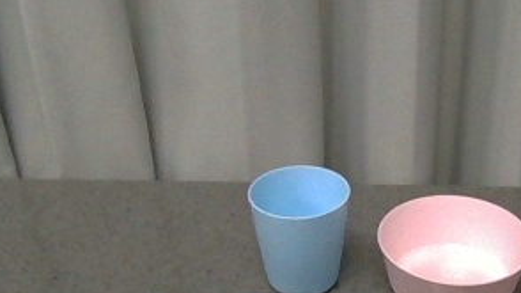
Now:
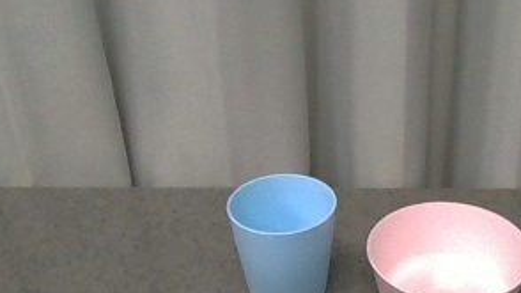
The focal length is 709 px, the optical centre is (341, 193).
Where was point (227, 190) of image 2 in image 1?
[246, 183]
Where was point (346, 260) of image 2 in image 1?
[358, 249]
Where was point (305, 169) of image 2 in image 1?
[320, 162]
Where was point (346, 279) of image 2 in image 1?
[357, 266]
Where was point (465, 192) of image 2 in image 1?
[471, 189]
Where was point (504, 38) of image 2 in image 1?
[509, 42]
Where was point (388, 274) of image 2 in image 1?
[398, 260]
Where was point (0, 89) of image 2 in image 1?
[34, 86]
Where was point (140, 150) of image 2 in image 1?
[164, 145]
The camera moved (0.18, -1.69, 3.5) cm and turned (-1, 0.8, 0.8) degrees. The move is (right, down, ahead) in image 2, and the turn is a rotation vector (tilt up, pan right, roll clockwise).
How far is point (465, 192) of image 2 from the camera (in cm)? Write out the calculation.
In image 1: (471, 189)
Lens distortion: small
Corrected for the turn = (471, 189) rotated by (1, -0.8, -0.8) degrees = (461, 175)
Disparity in y = 175 - 192 = -17 px
Pixels from centre = 175 - 193 = -18 px
Depth = (focal length · move down - pixels from centre · move ahead) / disparity = (709 · (-1.69) - (-18) · 3.5) / (-17) = (-1198.21 - (-63)) / (-17) = -1135.21 / (-17) = 66.8 cm
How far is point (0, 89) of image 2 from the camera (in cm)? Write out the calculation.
In image 1: (34, 86)
Lens distortion: small
Corrected for the turn = (34, 86) rotated by (1, -0.8, -0.8) degrees = (20, 77)
Disparity in x = 20 - 0 = 20 px
Pixels from centre = 20 - 341 = -321 px
Depth = (focal length · move right - pixels from centre · move ahead) / disparity = (709 · 0.18 - (-321) · 3.5) / 20 = (127.62 - (-1123.5)) / 20 = 1251.12 / 20 = 62.6 cm
